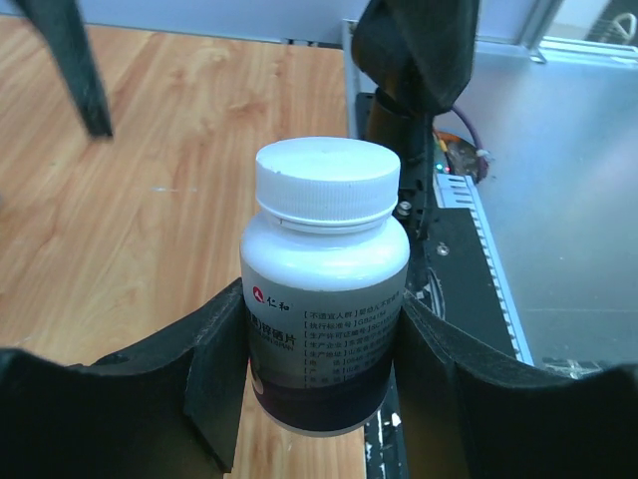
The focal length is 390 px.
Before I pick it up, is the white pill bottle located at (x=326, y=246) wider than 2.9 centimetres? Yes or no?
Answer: yes
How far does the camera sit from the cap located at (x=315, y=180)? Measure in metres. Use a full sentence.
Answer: The cap located at (x=315, y=180) is at a depth of 0.088 metres.
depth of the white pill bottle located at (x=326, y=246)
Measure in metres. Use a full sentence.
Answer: Looking through the camera, the white pill bottle located at (x=326, y=246) is about 0.096 metres away.
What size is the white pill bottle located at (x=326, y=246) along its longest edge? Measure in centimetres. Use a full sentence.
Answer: Along its longest axis, the white pill bottle located at (x=326, y=246) measures 9.1 centimetres.
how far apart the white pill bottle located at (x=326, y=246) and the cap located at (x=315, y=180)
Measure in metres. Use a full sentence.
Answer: The cap located at (x=315, y=180) lies at a distance from the white pill bottle located at (x=326, y=246) of about 0.017 metres.
